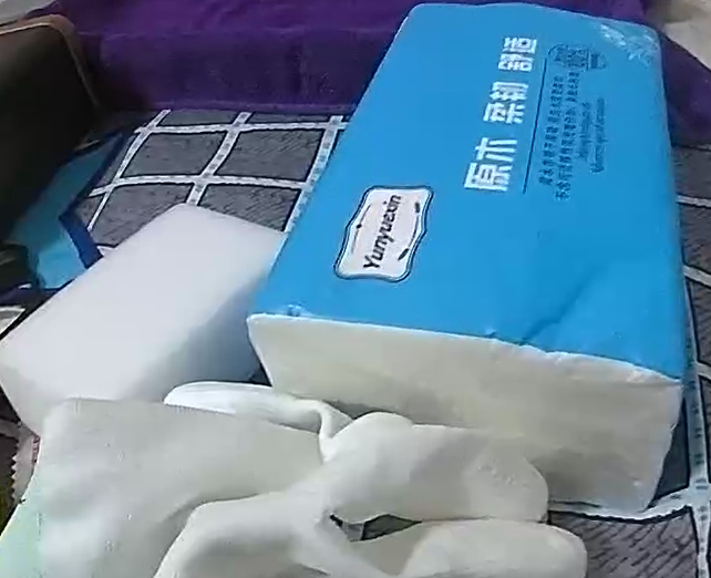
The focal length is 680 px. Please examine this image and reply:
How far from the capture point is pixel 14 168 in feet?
0.870

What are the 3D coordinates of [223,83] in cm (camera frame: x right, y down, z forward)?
(-5.8, -9.3, 29.1)

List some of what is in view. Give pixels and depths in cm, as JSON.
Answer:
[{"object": "white sponge block", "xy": [142, 312], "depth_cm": 17.0}, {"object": "blue tissue pack", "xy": [496, 224], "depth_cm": 13.8}]

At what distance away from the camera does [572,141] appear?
0.155 metres

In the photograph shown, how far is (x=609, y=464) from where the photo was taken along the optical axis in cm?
13.5

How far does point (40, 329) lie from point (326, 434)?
0.303 feet

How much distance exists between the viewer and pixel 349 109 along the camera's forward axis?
0.924 feet

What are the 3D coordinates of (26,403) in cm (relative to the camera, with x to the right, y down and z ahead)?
(-8.8, 2.8, 16.5)

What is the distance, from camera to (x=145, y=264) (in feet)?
0.607

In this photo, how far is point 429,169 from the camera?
15.4 centimetres

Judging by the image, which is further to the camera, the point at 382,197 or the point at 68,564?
the point at 382,197

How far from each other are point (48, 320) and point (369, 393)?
0.093 metres

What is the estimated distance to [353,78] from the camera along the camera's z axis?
27.0cm

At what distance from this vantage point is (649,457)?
0.129 m

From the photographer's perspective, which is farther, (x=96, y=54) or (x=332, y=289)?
(x=96, y=54)

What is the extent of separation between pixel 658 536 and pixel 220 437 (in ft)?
0.331

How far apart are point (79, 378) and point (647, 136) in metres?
0.151

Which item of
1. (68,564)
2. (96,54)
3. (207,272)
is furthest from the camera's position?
(96,54)
